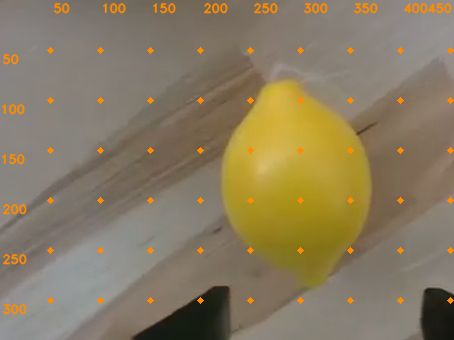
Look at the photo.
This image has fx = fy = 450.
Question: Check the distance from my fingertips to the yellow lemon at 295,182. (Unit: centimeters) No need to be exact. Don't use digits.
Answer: four centimetres

